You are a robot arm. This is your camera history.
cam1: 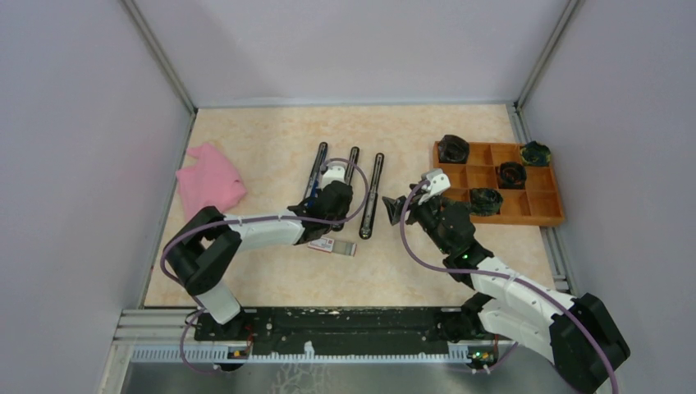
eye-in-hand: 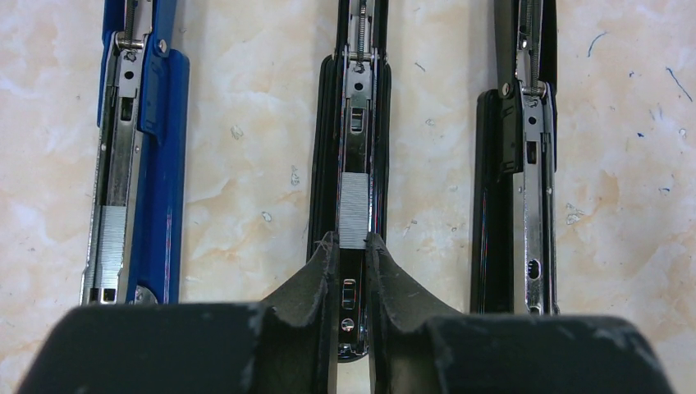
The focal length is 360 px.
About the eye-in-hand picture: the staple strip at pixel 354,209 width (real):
1.3 cm
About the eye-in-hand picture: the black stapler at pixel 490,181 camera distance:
18.2 cm
